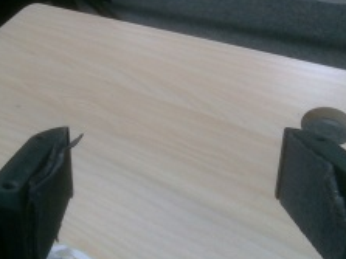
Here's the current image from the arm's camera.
Work out whether the surface at (31, 258) or the grey round cap at (328, 124) is the more distant one. The grey round cap at (328, 124) is further away.
closer one? the surface at (113, 9) / the surface at (120, 174) The surface at (120, 174) is closer.
How far does the camera sit from the surface at (248, 213)? Roughly is fine. I'd say 0.31 m.
Say which is more distant from the camera: the surface at (21, 140) or the surface at (107, 214). The surface at (21, 140) is further away.
distance the surface at (21, 140) and the grey round cap at (328, 124)
Roughly is fine. It's about 0.35 m.
From the surface at (120, 174), how far is the surface at (248, 213)? Roughly is fine. roughly 0.13 m
